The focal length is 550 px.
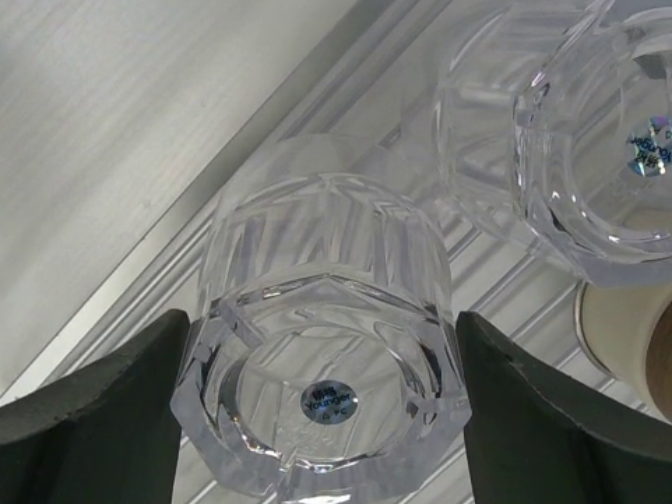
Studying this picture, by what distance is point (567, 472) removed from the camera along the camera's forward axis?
0.07 meters

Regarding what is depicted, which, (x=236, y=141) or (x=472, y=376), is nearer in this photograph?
(x=472, y=376)

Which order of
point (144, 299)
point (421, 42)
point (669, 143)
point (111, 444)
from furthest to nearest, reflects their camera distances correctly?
point (144, 299) → point (421, 42) → point (669, 143) → point (111, 444)

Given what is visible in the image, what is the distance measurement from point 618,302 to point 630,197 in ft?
0.29

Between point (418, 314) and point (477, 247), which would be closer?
point (418, 314)

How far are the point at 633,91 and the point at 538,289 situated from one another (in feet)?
0.54

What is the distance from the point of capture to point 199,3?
220 mm

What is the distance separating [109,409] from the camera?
3.31 inches

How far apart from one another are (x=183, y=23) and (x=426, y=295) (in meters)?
0.16

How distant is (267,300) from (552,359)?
0.686 feet

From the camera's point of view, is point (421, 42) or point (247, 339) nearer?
point (247, 339)

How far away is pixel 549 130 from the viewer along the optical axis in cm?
11.4

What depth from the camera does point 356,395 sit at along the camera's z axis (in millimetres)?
128

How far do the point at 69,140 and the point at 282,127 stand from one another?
0.300 ft

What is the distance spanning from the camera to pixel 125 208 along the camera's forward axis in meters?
0.24

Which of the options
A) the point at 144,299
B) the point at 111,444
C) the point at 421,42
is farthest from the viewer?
the point at 144,299

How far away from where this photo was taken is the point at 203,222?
247mm

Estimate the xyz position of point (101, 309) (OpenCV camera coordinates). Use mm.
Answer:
(-110, 27, 257)

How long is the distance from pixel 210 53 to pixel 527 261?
171mm

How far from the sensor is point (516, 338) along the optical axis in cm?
27.1

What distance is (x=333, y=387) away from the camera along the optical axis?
12.7 cm

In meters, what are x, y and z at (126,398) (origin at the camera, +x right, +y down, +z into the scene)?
(-0.035, 0.024, 0.091)

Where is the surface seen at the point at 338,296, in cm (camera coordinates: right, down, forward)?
(0.1, 0.9, 11.6)
